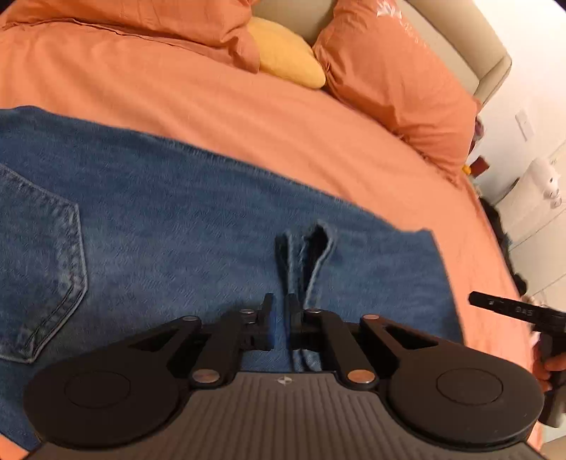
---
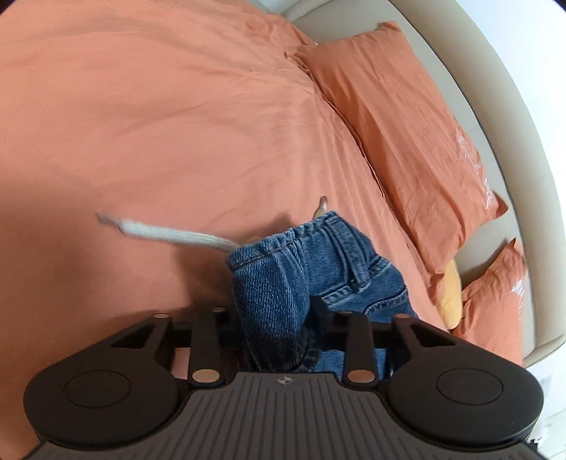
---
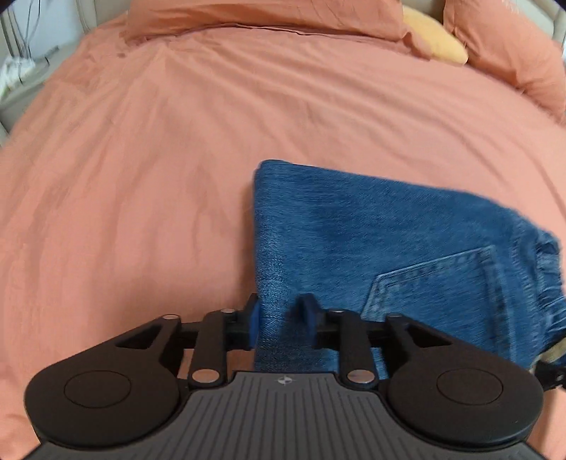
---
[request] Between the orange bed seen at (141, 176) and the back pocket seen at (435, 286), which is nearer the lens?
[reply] Between the back pocket seen at (435, 286) and the orange bed seen at (141, 176), the one that comes first in depth is the back pocket.
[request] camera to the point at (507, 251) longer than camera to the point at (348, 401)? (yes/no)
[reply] Yes
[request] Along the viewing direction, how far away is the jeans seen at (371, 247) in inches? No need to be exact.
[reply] In camera coordinates, the jeans seen at (371, 247) has a depth of 7 inches.
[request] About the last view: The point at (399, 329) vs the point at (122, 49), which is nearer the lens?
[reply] Comparing the point at (399, 329) with the point at (122, 49), the nearer to the camera is the point at (399, 329).
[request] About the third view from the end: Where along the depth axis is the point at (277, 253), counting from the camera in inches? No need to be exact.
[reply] Seen from the camera, the point at (277, 253) lies at a depth of 8 inches.
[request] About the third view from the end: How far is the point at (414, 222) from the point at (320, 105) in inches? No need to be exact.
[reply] A straight line from the point at (414, 222) to the point at (320, 105) would be 11 inches long.
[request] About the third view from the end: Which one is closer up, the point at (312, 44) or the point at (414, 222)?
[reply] Out of the point at (312, 44) and the point at (414, 222), closest to the camera is the point at (414, 222).
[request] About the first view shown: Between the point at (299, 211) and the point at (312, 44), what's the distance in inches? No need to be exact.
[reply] Measured point to point, the point at (299, 211) and the point at (312, 44) are 24 inches apart.
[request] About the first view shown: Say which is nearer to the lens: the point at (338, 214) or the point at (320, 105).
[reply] From the camera's viewpoint, the closer of the point at (338, 214) and the point at (320, 105) is the point at (338, 214).
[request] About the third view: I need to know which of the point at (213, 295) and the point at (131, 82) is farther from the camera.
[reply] In terms of distance to the camera, between the point at (213, 295) and the point at (131, 82) the larger belongs to the point at (131, 82).
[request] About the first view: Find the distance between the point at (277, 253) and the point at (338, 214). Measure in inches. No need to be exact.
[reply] The distance separating the point at (277, 253) and the point at (338, 214) is roughly 4 inches.
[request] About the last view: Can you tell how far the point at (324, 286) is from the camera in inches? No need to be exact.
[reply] The depth of the point at (324, 286) is 6 inches.
